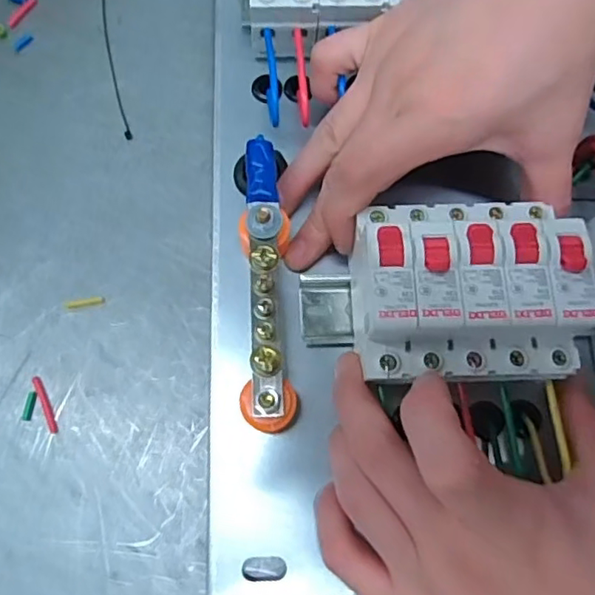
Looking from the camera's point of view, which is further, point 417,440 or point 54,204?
point 54,204

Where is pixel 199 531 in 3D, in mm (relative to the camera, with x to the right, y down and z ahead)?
(-46, 110, 281)

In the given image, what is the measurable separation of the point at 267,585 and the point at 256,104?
0.806 ft

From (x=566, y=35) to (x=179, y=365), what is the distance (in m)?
0.23

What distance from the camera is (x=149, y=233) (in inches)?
12.75

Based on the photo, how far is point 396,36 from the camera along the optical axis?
0.880ft

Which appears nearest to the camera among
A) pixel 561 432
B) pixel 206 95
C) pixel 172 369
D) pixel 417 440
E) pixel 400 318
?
pixel 417 440

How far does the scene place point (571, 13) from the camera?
0.787 feet

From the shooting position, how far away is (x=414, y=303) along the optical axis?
0.23 metres

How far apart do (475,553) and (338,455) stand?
0.196 ft

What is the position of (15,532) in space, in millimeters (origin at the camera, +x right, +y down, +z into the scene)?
(-133, 110, 277)

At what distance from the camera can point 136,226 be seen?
32.5 cm

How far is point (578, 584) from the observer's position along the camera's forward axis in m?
0.21

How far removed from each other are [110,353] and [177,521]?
0.09 meters

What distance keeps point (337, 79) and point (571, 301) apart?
15.2 cm

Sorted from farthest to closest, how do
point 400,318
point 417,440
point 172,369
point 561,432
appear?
point 172,369, point 561,432, point 400,318, point 417,440

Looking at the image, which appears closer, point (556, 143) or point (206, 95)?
point (556, 143)

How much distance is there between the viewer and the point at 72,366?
299mm

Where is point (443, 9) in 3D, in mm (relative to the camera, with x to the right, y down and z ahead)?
(65, -129, 256)

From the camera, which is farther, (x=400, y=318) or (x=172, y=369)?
(x=172, y=369)

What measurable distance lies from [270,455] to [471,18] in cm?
21.6

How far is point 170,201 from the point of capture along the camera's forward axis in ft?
1.08

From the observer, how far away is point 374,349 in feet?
0.81
